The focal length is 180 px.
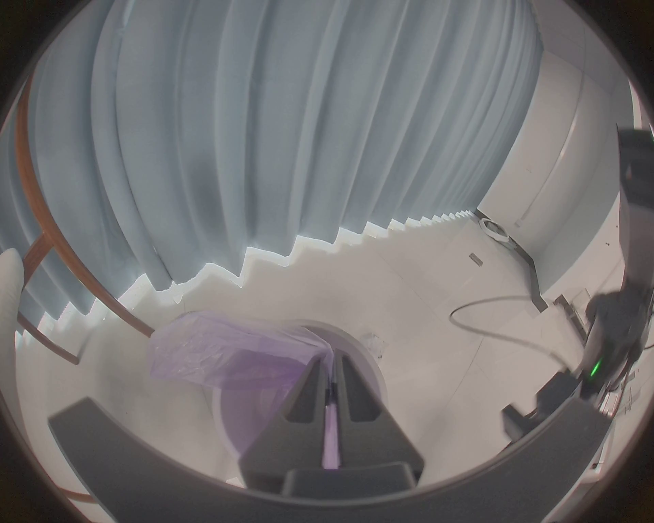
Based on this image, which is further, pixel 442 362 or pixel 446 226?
pixel 446 226

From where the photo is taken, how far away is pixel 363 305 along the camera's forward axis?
0.585m

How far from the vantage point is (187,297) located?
45.4cm

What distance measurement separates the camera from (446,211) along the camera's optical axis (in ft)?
4.198

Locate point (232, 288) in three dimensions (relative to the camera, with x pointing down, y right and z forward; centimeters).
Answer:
(8.6, -30.4, 51.9)

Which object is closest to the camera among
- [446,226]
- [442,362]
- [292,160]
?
[292,160]

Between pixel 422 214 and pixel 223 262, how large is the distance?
3.808 ft

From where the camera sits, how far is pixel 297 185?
0.465 meters

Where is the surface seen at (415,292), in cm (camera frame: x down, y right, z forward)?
(12.8, 36.3, 67.5)

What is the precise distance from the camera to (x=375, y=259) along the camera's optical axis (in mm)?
763

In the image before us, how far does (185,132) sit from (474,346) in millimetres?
1118

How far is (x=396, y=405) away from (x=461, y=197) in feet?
5.392

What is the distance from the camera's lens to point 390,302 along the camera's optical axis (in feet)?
2.022

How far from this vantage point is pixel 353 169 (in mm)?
514

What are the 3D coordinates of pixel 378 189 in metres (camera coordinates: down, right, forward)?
(-0.288, 0.202, 0.655)

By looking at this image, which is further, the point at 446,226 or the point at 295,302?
the point at 446,226

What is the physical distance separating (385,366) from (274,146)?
662 mm

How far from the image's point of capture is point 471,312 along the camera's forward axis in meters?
0.662

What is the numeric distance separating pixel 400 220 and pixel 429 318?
61.3 centimetres

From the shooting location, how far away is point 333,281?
63.0 centimetres

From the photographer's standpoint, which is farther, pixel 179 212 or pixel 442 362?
pixel 442 362

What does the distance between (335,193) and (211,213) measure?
387 mm

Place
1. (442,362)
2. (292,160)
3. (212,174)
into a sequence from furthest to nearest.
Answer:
(442,362) > (292,160) > (212,174)
